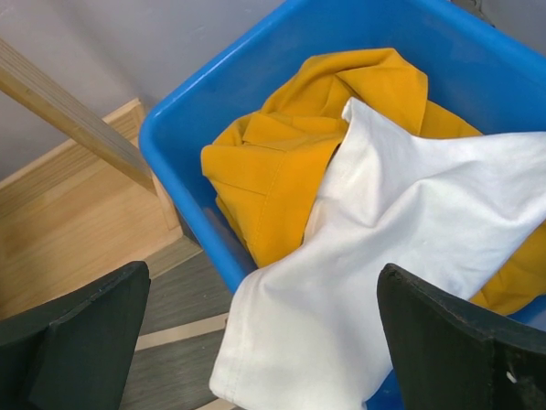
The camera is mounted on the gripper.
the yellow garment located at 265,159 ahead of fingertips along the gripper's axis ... 169 millimeters.
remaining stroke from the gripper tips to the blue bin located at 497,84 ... 228 millimeters.
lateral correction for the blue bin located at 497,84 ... Right.
